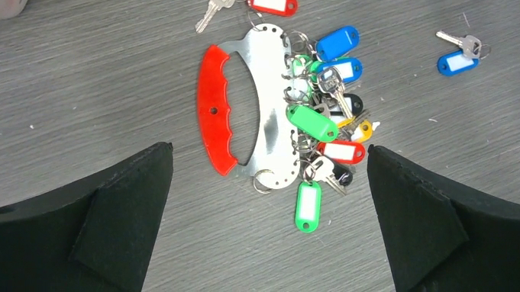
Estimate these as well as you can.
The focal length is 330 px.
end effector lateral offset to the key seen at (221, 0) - 4.5 centimeters to the left.
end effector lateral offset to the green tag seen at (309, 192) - 3.5 centimeters to the right.
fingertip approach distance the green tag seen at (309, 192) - 5.7 centimeters.
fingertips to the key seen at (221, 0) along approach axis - 18.7 centimeters.
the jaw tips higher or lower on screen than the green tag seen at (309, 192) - Higher.
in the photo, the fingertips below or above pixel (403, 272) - Above.
